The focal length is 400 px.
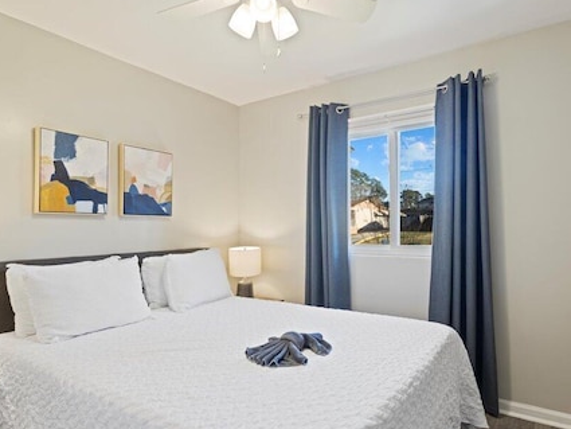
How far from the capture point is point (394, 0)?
92.3 inches

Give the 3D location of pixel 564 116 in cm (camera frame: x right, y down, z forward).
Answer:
(177, -62, 247)

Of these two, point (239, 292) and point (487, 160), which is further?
point (239, 292)

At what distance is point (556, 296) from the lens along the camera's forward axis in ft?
8.07

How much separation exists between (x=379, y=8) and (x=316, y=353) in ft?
6.58

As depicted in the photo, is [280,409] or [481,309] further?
[481,309]

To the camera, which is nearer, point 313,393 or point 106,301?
point 313,393

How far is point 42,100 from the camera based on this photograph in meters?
2.72

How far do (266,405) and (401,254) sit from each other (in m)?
2.05

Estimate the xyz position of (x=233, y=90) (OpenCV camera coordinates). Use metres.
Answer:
(-0.47, -1.13, 3.81)

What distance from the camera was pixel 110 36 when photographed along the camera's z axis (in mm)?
2832

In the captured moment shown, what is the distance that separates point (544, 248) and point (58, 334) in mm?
2925

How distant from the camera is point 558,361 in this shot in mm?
2441

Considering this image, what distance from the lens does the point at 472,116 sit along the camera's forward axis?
2.69m

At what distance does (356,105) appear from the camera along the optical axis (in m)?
3.39

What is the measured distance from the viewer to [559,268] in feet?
8.07

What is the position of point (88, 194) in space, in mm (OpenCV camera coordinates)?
(-1362, -133, 2920)

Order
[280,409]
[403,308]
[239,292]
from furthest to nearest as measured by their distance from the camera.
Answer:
[239,292]
[403,308]
[280,409]

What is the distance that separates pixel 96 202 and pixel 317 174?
5.61 feet

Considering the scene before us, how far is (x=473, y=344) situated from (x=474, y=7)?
2.12 m

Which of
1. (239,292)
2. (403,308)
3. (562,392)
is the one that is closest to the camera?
(562,392)

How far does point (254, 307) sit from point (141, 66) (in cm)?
205

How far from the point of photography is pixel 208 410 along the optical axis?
140 centimetres
